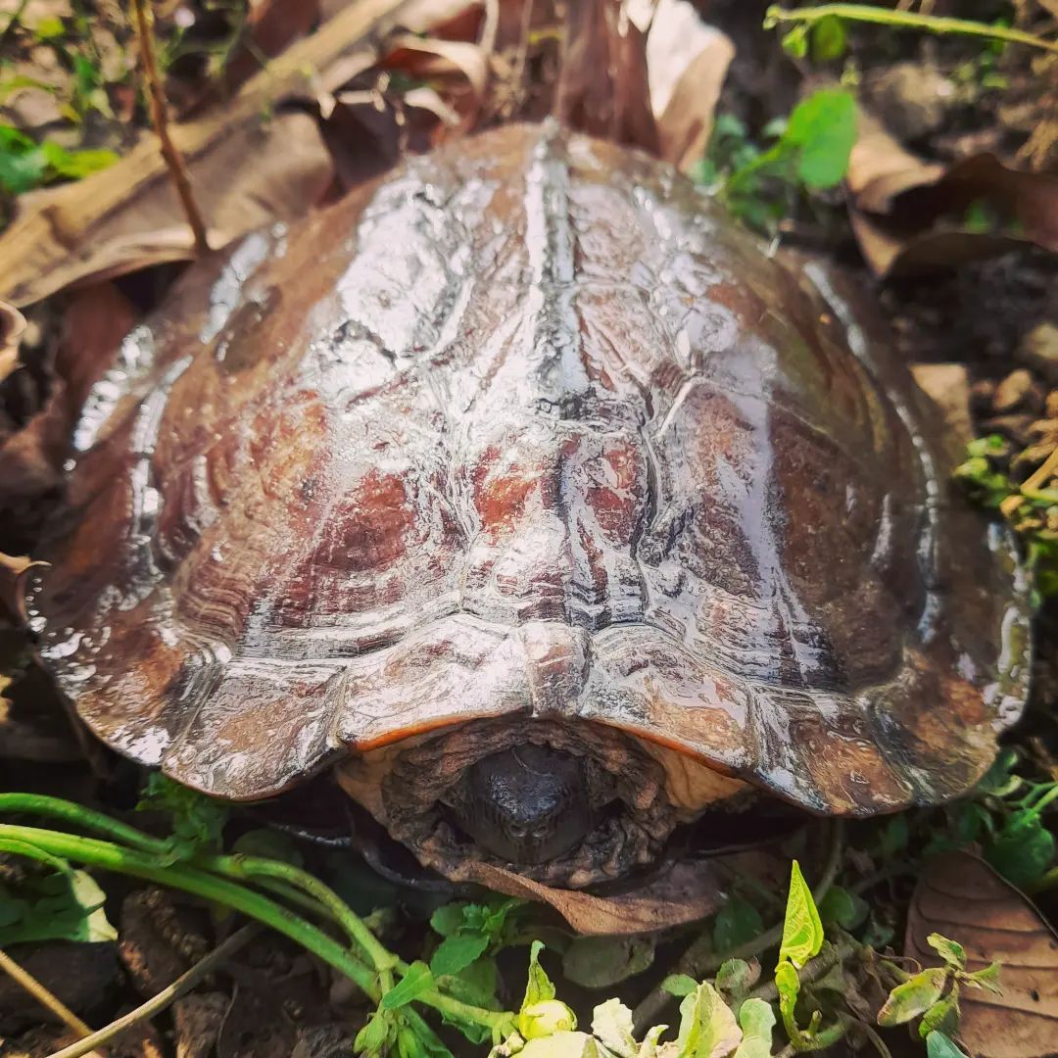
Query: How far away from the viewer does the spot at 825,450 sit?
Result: approx. 20.5 centimeters
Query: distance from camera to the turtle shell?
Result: approx. 18.1 centimeters
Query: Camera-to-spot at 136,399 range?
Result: approx. 23.1 centimeters
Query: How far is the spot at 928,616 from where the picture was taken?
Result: approx. 20.9 centimeters
